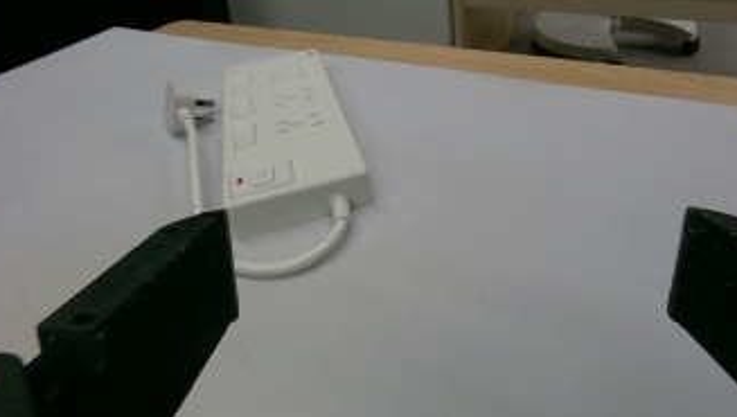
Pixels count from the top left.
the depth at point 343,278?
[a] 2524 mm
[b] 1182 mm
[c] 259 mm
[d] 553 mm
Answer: c
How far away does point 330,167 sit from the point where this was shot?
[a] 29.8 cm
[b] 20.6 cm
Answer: a
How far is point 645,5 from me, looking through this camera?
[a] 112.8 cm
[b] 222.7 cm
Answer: a
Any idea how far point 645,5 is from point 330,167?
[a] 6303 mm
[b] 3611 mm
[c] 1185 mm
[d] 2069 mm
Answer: c
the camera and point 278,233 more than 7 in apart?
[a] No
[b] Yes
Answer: b
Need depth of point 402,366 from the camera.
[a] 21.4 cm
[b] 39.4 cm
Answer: a
